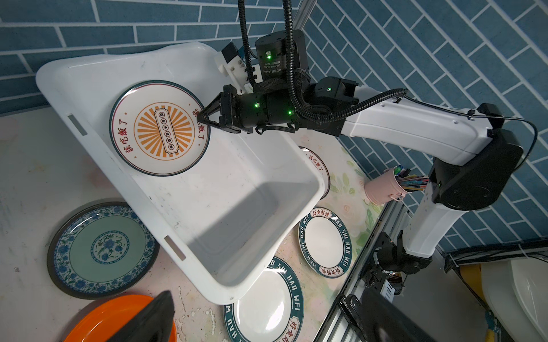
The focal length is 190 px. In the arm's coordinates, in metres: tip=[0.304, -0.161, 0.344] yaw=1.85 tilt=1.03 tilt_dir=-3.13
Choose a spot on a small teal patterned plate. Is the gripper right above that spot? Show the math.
Small teal patterned plate: at (103, 247)
Going straight down, the gripper lands at: (203, 300)
Error right in the picture: about -0.160 m
Error up in the picture: about 0.078 m
Picture right, in the arm's axes = (cos(yaw), sin(yaw)) = (cos(1.85), sin(1.85)) = (-0.276, 0.961)
Picture up, in the arm's axes = (-sin(yaw), cos(yaw)) = (-0.961, -0.276)
Move = error right * picture right + error up * picture up = -0.160 * (-0.276, 0.961) + 0.078 * (-0.961, -0.276) = (-0.031, -0.175) m
New position = tip + move = (0.304, -0.161) + (-0.031, -0.175) = (0.273, -0.336) m
Distance to move = sqrt((-0.031)^2 + (-0.175)^2) = 0.178 m
Lined up (within 0.02 m)? 0.178 >= 0.02, so no
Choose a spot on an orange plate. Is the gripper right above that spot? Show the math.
Orange plate: at (109, 317)
Going straight down, the gripper lands at: (203, 300)
Error right in the picture: about -0.119 m
Error up in the picture: about -0.021 m
Picture right, in the arm's axes = (cos(yaw), sin(yaw)) = (cos(1.85), sin(1.85)) = (-0.276, 0.961)
Picture up, in the arm's axes = (-sin(yaw), cos(yaw)) = (-0.961, -0.276)
Move = error right * picture right + error up * picture up = -0.119 * (-0.276, 0.961) + (-0.021) * (-0.961, -0.276) = (0.053, -0.109) m
New position = tip + move = (0.304, -0.161) + (0.053, -0.109) = (0.357, -0.270) m
Distance to move = sqrt(0.053^2 + (-0.109)^2) = 0.121 m
Lined up (within 0.02 m)? 0.121 >= 0.02, so no
